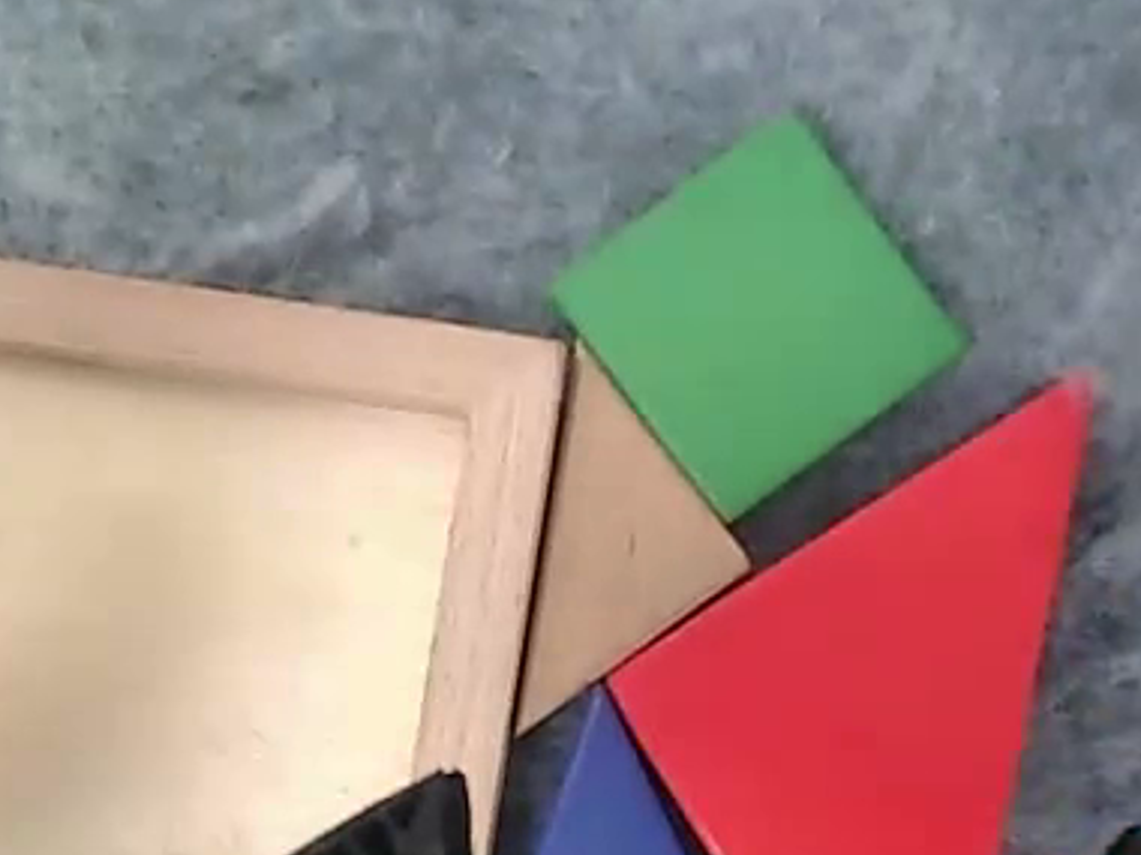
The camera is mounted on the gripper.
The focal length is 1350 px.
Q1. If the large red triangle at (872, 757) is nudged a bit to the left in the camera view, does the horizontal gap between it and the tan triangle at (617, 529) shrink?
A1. yes

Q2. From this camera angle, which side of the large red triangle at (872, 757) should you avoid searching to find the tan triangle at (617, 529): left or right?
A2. right

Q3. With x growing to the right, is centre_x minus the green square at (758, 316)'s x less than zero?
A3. yes

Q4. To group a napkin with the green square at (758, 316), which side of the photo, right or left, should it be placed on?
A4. right

